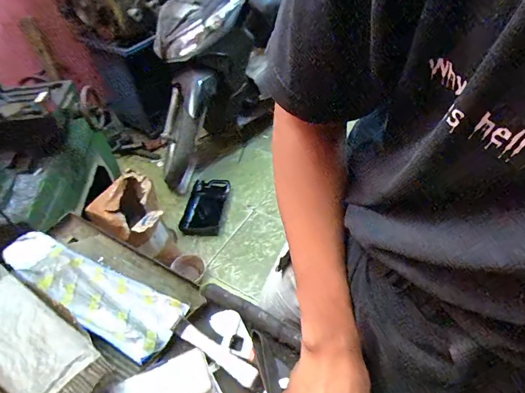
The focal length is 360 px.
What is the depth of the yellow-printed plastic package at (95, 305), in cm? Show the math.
Opposite edges: (2, 253), (171, 337)
Real span: about 31.1 cm
Span in pixels = sqrt((171 - 2)^2 + (337 - 253)^2) = 189 px
Distance from the camera = focal length * real span / span in pixels = 360 * 31.1 / 189 = 59.2 cm
